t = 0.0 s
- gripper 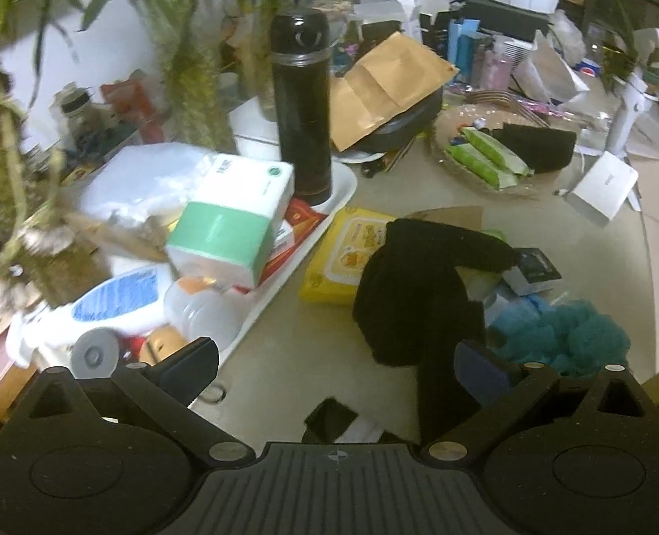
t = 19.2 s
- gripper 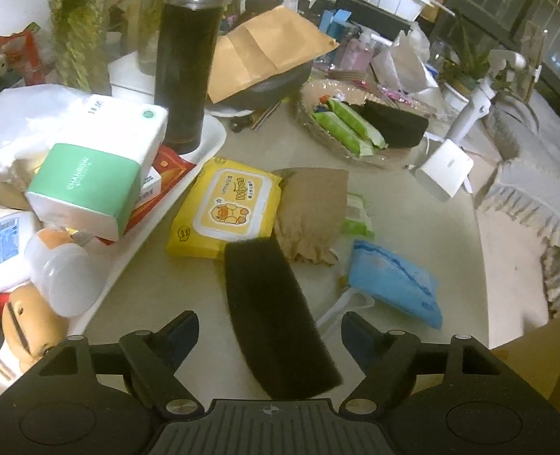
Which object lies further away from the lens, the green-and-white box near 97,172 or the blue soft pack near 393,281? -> the blue soft pack
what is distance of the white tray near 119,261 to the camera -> 9.6 in
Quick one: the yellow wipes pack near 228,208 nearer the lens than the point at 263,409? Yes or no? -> no
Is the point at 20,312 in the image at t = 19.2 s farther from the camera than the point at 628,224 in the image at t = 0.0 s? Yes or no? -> no
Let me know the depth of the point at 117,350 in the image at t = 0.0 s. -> 11.6 in
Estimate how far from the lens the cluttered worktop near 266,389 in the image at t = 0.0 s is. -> 12.6 in
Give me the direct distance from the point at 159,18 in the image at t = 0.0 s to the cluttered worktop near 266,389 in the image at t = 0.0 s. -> 15.9 in
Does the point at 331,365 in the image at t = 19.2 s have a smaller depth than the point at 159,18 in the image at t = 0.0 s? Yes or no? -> yes
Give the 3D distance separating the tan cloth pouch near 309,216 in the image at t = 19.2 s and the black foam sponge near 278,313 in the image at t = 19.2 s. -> 5.6 in
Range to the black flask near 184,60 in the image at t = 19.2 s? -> 10.7 in
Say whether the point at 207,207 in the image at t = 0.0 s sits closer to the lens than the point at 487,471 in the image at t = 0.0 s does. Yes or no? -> no
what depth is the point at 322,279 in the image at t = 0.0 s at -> 14.3 in
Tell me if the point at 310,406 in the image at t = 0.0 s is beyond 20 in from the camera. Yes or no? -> no
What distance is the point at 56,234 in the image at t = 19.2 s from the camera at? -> 7.8 in
